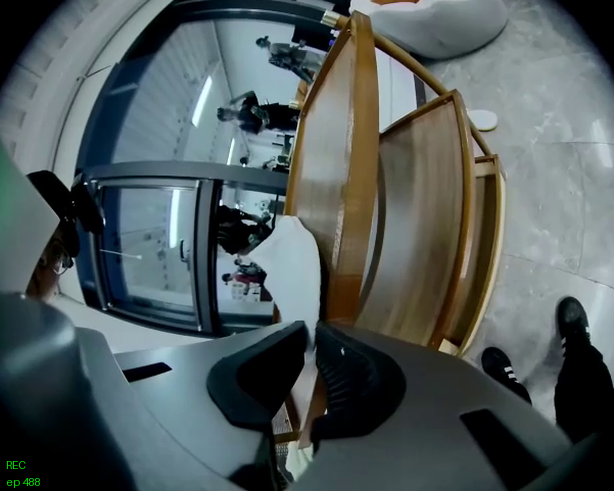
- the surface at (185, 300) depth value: 30 in.
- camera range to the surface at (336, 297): 4 in.
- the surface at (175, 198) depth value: 26 in.
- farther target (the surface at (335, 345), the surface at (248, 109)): The surface at (248, 109).
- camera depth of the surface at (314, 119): 9 in.
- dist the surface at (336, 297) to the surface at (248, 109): 107 in.
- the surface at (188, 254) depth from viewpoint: 27 in.
